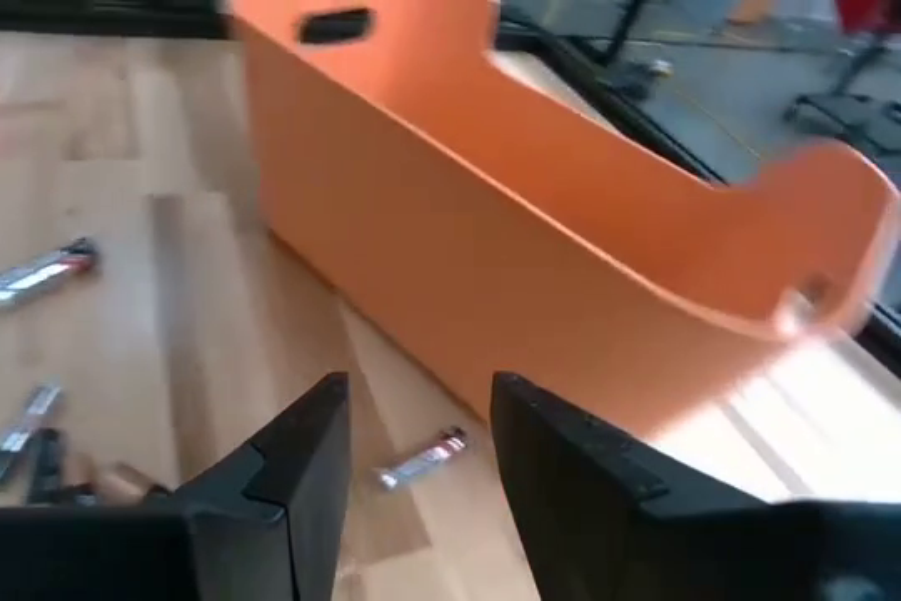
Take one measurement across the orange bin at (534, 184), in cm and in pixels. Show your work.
Real size ≈ 22.3 cm
Edge pixels: (248, 111), (808, 341)
Size in the image = √((808 - 248)² + (341 - 111)²) = 605 px
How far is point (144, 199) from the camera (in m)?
0.309
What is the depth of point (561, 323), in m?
0.171
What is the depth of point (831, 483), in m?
0.258
